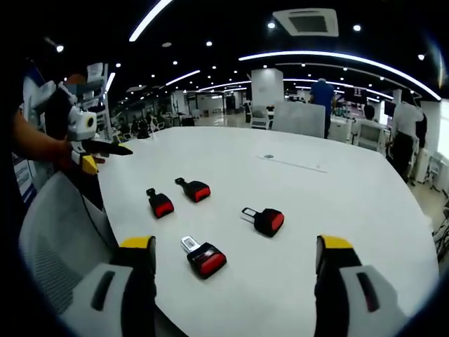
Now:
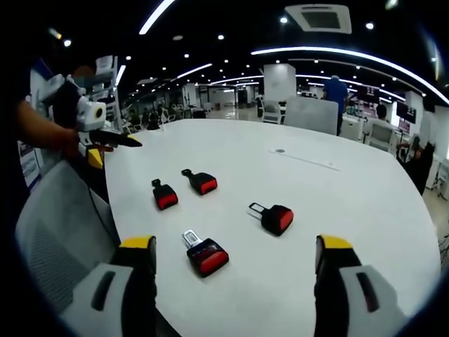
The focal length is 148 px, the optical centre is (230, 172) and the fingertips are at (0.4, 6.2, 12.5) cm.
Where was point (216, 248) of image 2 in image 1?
[214, 251]
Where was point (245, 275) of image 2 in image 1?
[242, 277]
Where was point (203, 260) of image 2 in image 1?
[202, 263]
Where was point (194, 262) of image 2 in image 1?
[194, 266]
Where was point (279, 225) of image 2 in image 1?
[271, 227]
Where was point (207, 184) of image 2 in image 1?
[200, 192]
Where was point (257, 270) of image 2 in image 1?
[253, 270]
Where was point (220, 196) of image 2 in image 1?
[214, 203]
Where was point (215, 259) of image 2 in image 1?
[214, 261]
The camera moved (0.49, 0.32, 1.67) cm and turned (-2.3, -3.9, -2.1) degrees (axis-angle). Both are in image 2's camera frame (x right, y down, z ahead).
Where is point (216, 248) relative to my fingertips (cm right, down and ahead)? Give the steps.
In image 1: (214, 251)
Lens distortion: too large to triangulate
Depth by eye ≈ 18.8 cm
Right of the camera ≈ -1.9 cm
Down from the camera ≈ 10.8 cm
From the fingertips = (right, down, depth) - fingertips = (-1.9, 10.8, 18.8) - (0.4, 6.2, 12.5) = (-2.3, 4.6, 6.3) cm
Is that point where the fingertips would close? no
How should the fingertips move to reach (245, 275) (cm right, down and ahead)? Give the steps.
In image 1: (242, 277)
Lens distortion: too large to triangulate
Depth by eye ≈ 17.0 cm
Right of the camera ≈ 2.1 cm
Down from the camera ≈ 14.5 cm
From the fingertips = (right, down, depth) - fingertips = (2.1, 14.5, 17.0) - (0.4, 6.2, 12.5) = (1.7, 8.3, 4.5) cm
Is that point where the fingertips would close? no
